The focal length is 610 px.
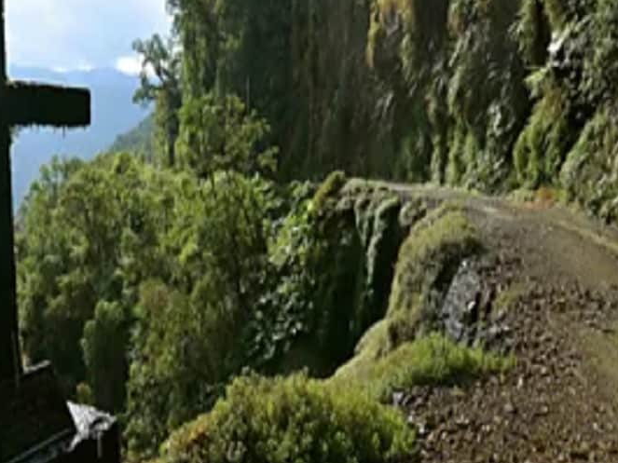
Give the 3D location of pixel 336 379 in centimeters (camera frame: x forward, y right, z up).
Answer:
(664, 27, -159)

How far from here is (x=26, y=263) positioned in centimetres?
2770

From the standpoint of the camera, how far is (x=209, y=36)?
36450 mm

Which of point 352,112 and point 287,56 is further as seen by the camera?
point 287,56

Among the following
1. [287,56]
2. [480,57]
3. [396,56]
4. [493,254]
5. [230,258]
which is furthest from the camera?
[287,56]

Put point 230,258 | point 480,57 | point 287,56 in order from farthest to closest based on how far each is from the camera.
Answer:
point 287,56 > point 480,57 > point 230,258

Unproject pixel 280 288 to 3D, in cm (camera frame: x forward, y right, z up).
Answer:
(1251, -63, -116)

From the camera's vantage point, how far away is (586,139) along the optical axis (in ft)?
39.4

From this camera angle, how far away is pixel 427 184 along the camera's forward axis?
17277 mm

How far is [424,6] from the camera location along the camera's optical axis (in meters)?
20.2

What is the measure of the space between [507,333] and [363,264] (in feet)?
16.8

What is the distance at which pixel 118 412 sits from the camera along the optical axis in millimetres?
20089

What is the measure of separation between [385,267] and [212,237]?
4315 mm

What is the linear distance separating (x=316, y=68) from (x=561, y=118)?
18.5 meters

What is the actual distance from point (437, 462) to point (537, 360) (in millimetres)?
1887

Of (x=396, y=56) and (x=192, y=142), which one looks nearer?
(x=192, y=142)

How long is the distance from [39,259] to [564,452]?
26775mm

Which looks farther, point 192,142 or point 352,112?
point 352,112

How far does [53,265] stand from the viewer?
2612 cm

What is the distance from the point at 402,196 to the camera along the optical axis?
36.4 ft

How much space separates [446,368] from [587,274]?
302 centimetres

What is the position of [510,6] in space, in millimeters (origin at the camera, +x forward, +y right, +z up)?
(16216, 5055, 5784)

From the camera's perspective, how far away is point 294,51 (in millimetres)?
32296
